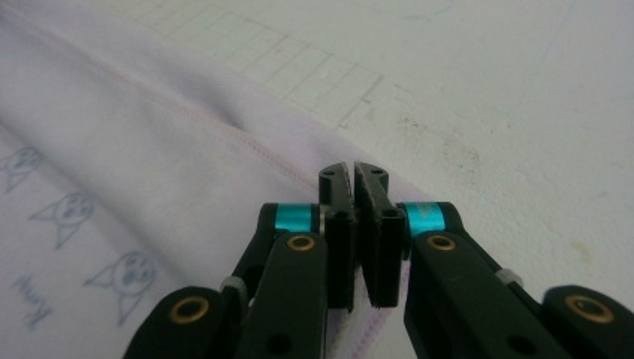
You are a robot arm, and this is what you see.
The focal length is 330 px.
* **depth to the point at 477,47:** 21.2cm.
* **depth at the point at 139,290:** 13.2cm.
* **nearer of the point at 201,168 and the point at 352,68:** The point at 201,168.
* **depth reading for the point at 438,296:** 5.9cm.
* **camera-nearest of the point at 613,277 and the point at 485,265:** The point at 485,265.
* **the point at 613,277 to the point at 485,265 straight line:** 11.4cm.
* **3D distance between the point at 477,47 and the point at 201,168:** 18.9cm.
